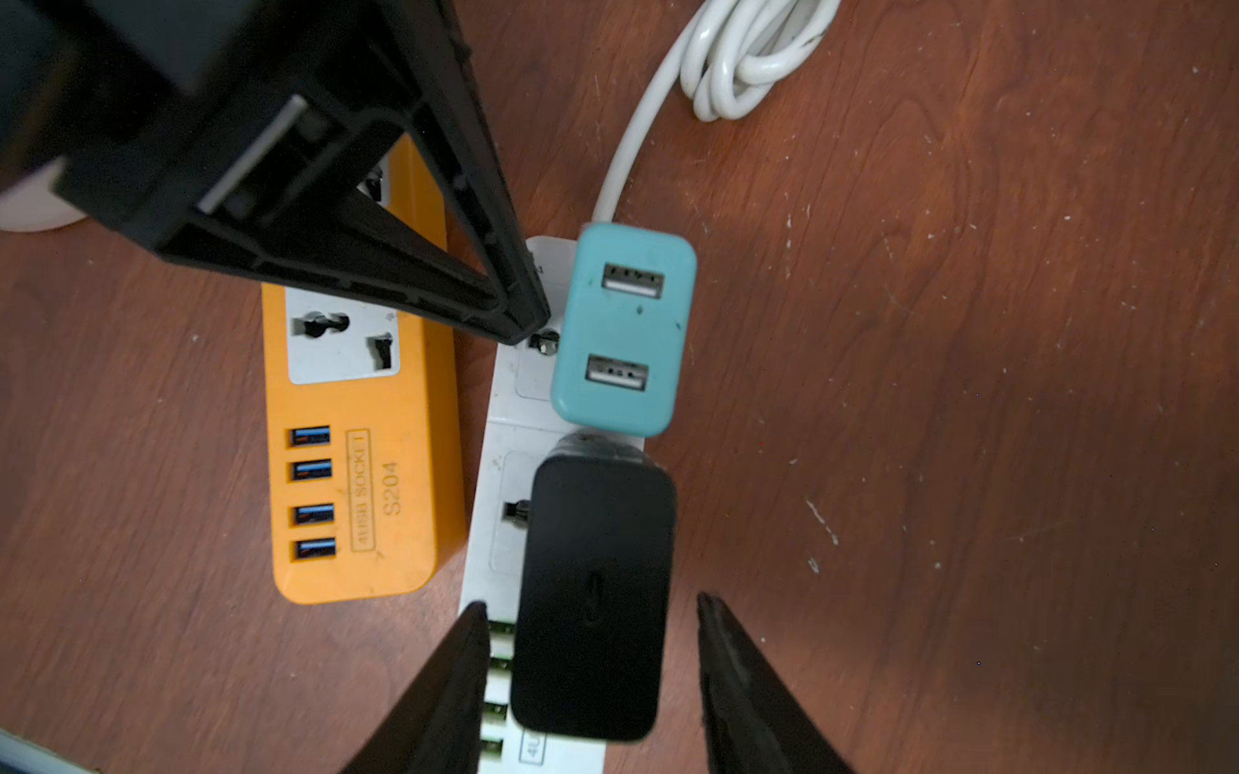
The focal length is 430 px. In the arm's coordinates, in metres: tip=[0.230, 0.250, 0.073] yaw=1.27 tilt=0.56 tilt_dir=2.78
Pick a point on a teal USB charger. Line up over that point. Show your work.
Teal USB charger: pixel (634, 272)
Where the gripper would land: (603, 628)
Gap right in the image ≈ 0.005 m
Gap up in the image ≈ 0.072 m
Image right, in the arm's axes = (cos(yaw), sin(yaw)) = (cos(1.27), sin(1.27)) = (0.296, 0.955)
Image up, in the arm's axes = (-sin(yaw), cos(yaw)) = (-0.955, 0.296)
Move = gap right × image right + gap up × image up = 0.005 × (0.296, 0.955) + 0.072 × (-0.955, 0.296) = (-0.067, 0.026) m
Goal = tip + move = (0.230, 0.250) + (-0.067, 0.026) = (0.163, 0.276) m
Length of the move = √((-0.067)² + 0.026²) = 0.072 m
Already lined up (within 0.02 m)? 0.072 ≥ 0.02, so no
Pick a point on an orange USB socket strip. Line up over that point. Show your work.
Orange USB socket strip: pixel (363, 420)
Where the gripper would land: (603, 628)
Gap right in the image ≈ -0.072 m
Gap up in the image ≈ 0.043 m
Image right, in the arm's axes = (cos(yaw), sin(yaw)) = (cos(1.27), sin(1.27)) = (0.296, 0.955)
Image up, in the arm's axes = (-sin(yaw), cos(yaw)) = (-0.955, 0.296)
Move = gap right × image right + gap up × image up = -0.072 × (0.296, 0.955) + 0.043 × (-0.955, 0.296) = (-0.062, -0.056) m
Goal = tip + move = (0.230, 0.250) + (-0.062, -0.056) = (0.168, 0.194) m
Length of the move = √((-0.062)² + (-0.056)²) = 0.084 m
Already lined up (within 0.02 m)? 0.084 ≥ 0.02, so no
